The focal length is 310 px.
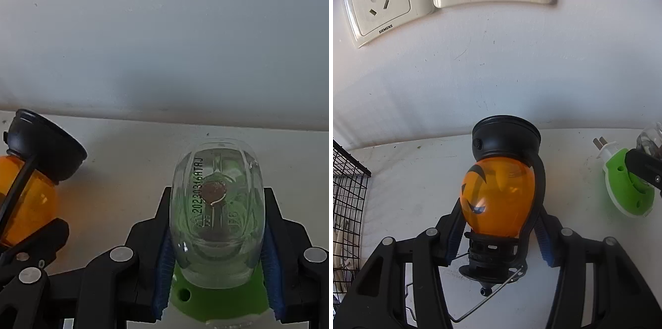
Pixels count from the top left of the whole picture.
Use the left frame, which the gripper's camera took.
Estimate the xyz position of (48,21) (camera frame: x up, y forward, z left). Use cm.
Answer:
(8.5, 16.7, 7.6)

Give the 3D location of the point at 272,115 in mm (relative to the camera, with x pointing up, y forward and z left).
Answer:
(31, 188, -70)

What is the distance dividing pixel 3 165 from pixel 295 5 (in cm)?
17.9

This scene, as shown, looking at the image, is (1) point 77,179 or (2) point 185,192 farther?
(1) point 77,179

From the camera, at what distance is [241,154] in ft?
0.298

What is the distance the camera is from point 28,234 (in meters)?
0.159

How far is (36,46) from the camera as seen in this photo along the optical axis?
191mm

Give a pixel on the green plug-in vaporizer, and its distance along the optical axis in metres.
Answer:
(216, 231), 0.090 metres

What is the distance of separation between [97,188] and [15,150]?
61 mm

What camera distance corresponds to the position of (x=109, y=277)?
0.074m

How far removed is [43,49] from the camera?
0.192 meters

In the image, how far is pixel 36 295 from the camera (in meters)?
0.068

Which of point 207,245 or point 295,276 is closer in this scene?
point 295,276

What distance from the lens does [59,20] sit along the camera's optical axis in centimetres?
16.4

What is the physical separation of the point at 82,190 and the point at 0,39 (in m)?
0.128

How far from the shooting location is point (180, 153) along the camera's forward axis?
0.199 meters

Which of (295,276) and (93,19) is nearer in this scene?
(295,276)

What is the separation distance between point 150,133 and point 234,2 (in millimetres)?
112
